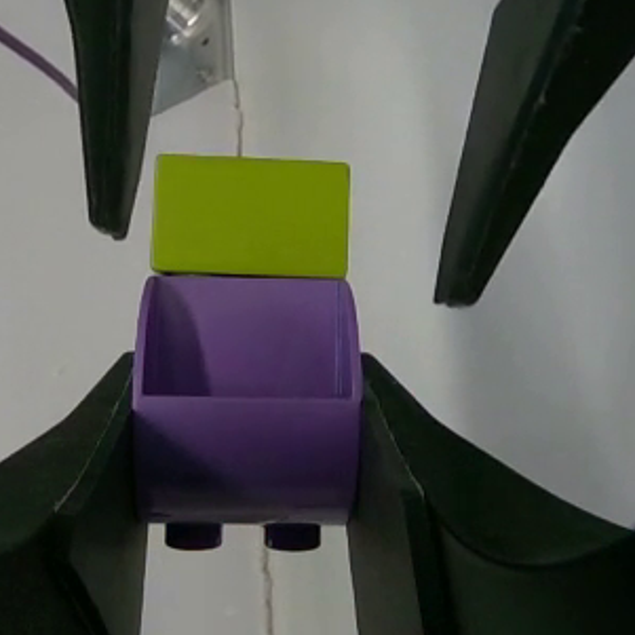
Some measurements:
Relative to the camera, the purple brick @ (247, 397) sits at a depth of 0.126 m.
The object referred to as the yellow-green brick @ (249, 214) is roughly 0.031 m long.
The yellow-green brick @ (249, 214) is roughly 0.019 m across.
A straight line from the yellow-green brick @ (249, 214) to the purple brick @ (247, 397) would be 0.029 m long.
